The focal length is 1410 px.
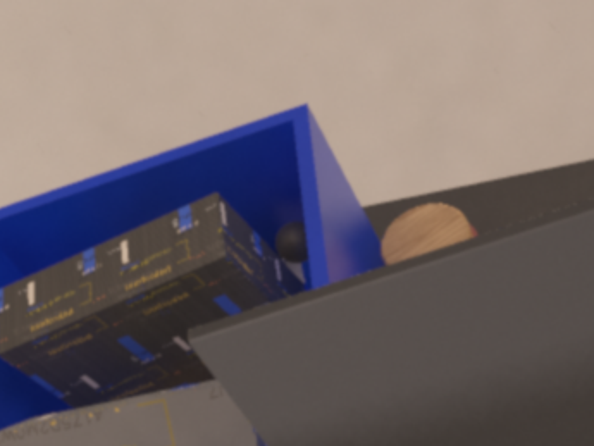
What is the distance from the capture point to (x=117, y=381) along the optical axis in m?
1.096

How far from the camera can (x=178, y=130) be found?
2670 millimetres

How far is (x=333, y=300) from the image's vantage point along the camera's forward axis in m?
0.624

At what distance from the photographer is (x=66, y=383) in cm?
108.9

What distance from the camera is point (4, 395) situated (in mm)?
1106

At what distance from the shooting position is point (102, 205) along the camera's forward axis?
1160 mm

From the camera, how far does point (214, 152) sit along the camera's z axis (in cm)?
112.6

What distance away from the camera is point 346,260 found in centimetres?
107.0

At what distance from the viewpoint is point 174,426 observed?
0.927 metres
